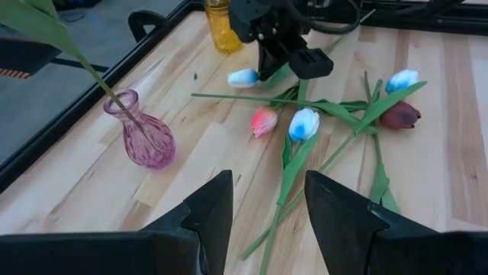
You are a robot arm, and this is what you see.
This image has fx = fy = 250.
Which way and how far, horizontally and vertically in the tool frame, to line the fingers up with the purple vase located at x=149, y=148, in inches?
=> left: 5.0 in, down: 2.2 in
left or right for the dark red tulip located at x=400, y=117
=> right
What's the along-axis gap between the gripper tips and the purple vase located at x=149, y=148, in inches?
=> 7.1 in
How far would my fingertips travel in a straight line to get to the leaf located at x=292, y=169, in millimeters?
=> 193 mm
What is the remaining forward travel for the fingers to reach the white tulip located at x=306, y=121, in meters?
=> 0.211 m
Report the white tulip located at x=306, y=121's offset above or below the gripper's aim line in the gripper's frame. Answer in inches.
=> down: 1.2 in
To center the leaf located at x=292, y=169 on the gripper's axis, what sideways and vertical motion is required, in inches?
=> right: 1.7 in, down: 3.1 in
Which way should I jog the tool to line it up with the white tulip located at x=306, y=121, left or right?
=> right
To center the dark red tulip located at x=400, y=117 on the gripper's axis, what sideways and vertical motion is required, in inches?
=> right: 7.2 in, down: 0.9 in
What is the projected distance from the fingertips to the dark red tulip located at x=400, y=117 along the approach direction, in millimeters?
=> 205 mm
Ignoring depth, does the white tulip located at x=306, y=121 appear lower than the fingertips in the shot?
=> no
